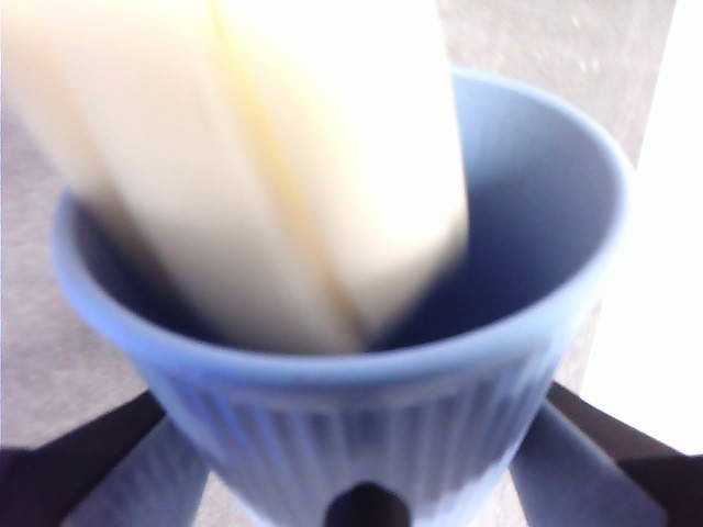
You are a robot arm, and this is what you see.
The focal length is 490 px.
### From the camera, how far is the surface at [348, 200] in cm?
8.1

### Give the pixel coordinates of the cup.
[363, 417]

